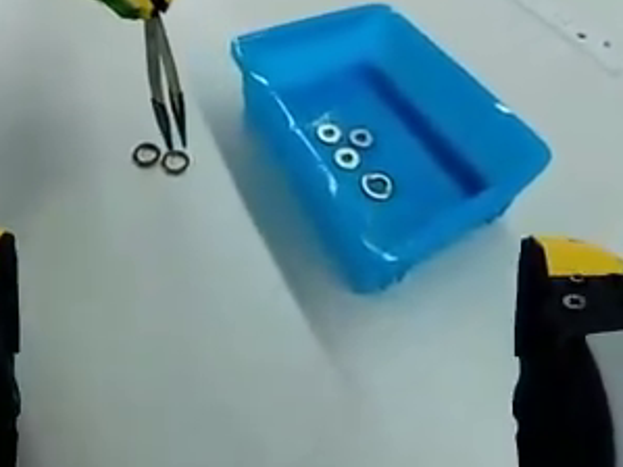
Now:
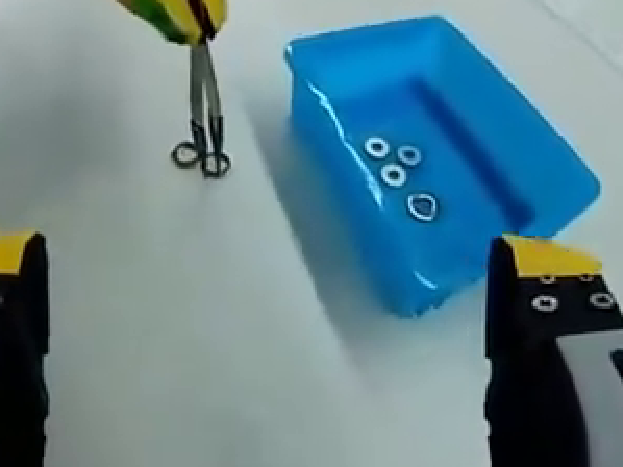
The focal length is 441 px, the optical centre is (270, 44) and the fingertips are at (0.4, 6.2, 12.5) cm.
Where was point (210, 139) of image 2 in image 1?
[172, 118]
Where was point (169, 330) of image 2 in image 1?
[140, 324]
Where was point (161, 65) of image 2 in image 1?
[117, 72]
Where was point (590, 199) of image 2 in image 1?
[542, 166]
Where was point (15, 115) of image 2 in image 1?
out of view
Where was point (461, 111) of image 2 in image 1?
[410, 92]
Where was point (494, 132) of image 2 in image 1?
[443, 110]
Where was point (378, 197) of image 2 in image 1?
[332, 180]
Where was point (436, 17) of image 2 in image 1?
[380, 4]
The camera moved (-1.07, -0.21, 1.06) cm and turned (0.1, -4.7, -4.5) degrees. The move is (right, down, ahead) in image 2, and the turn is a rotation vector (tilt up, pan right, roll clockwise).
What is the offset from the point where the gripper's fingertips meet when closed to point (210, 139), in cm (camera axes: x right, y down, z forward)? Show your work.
Match in image 1: (172, 118)
Lens distortion: too large to triangulate
Depth by eye: about 23.7 cm
Right of the camera = (x - centre x) * depth / focal length = (210 - 270) * 23.7 / 441 = -3.2 cm
Down from the camera = (y - centre y) * depth / focal length = (139 - 44) * 23.7 / 441 = 5.1 cm
Offset = (right, down, depth) - fingertips = (-3.2, 5.1, 23.7) - (0.4, 6.2, 12.5) = (-3.6, -1.1, 11.2) cm
Would the fingertips close on that exact spot? no
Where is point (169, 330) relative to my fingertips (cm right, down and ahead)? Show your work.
Match in image 1: (140, 324)
Lens distortion: large, but it has little effect on this depth
Corrected for the turn = (140, 324) rotated by (-0.1, 4.7, 4.5) degrees = (157, 309)
Parallax in y = 309 - 330 = -21 px
Pixels from centre = 309 - 44 = 265 px
Depth = (focal length * move down - pixels from centre * move ahead) / parallax = (441 * (-0.21) - 265 * 1.06) / (-21) = (-92.61 - 280.9) / (-21) = -373.51 / (-21) = 17.8 cm
Right of the camera: about -4.9 cm
Down from the camera: about 13.9 cm
Offset = (right, down, depth) - fingertips = (-4.9, 13.9, 17.8) - (0.4, 6.2, 12.5) = (-5.3, 7.7, 5.3) cm
Would the fingertips close on that exact spot? no
